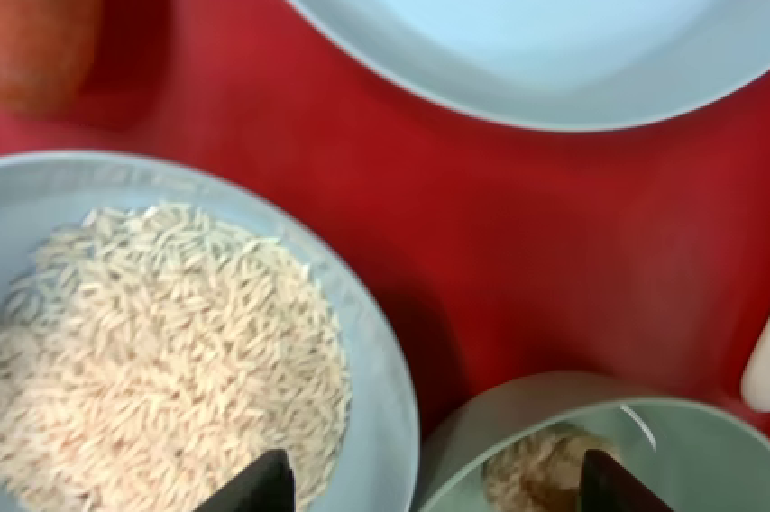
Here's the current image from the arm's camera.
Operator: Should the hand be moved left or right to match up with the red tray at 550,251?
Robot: right
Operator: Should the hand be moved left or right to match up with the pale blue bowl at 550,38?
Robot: right
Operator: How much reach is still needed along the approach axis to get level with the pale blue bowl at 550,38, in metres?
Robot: approx. 0.094 m
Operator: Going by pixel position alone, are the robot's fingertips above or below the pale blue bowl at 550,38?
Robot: below
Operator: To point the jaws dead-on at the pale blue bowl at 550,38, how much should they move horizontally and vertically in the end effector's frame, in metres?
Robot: 0.029 m right / 0.060 m up
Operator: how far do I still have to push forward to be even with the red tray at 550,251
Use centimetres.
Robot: approx. 8.4 cm
